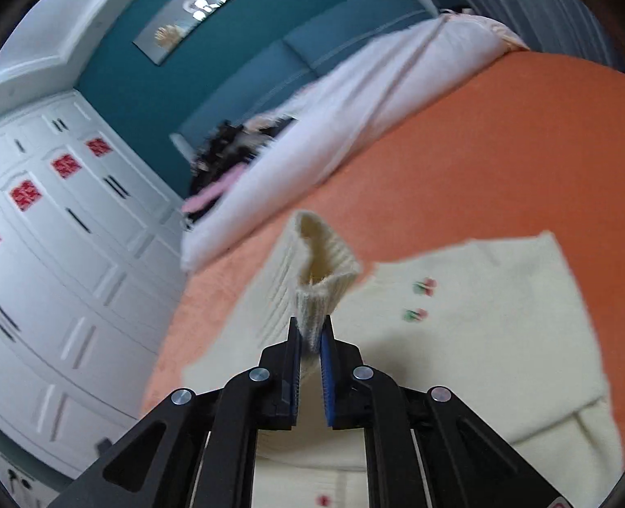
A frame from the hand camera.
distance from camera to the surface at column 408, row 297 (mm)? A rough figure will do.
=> 247
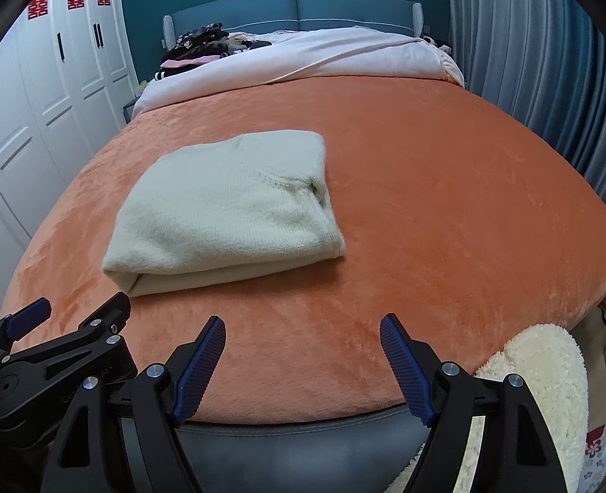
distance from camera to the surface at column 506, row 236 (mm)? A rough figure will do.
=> 265
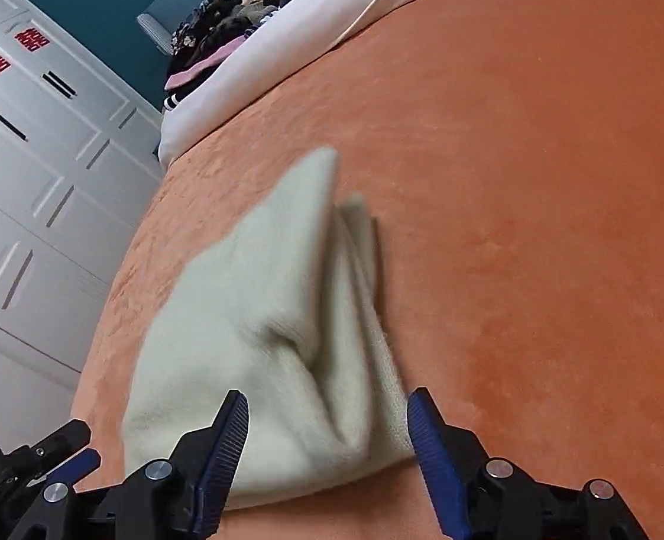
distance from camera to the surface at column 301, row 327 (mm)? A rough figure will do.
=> 188
